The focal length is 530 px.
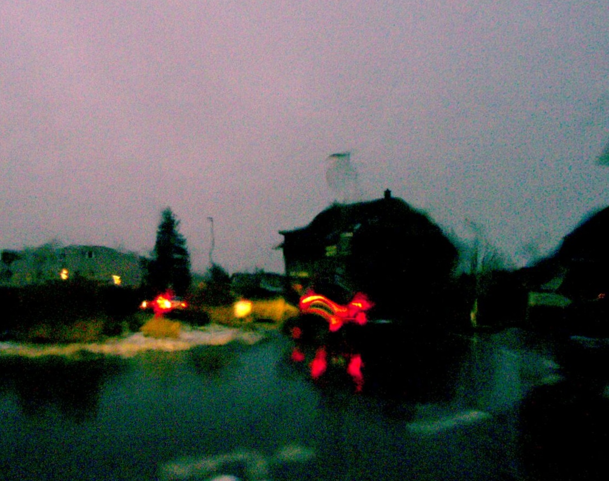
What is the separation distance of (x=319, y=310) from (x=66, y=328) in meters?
8.84

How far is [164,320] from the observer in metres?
13.1

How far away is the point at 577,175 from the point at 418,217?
30.7m

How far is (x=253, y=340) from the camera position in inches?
579

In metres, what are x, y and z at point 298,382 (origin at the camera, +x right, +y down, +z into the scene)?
(-0.15, 2.16, 8.21)

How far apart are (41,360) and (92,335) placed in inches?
59.5

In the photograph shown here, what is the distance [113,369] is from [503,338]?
44.1 ft

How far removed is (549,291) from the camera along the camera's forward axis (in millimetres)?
20300

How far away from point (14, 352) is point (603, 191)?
990 centimetres

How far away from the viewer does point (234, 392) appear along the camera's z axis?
729 cm

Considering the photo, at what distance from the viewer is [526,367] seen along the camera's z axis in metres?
20.4

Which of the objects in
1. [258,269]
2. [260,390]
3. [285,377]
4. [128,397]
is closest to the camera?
[128,397]

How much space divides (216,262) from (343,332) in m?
34.9

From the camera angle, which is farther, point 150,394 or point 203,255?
point 203,255

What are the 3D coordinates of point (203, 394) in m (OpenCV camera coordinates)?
(-1.41, 2.11, 7.09)

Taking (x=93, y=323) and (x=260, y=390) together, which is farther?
(x=93, y=323)

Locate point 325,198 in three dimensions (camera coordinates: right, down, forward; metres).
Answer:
(0.73, -2.11, 29.03)

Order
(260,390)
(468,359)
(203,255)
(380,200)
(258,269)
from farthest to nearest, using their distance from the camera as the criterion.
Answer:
1. (380,200)
2. (203,255)
3. (258,269)
4. (468,359)
5. (260,390)

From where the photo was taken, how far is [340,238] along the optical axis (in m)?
29.3

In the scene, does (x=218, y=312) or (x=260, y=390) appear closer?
(x=260, y=390)

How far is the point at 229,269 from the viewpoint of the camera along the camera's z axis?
168 feet

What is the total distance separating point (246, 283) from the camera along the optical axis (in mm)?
48785

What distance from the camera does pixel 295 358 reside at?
32911 millimetres
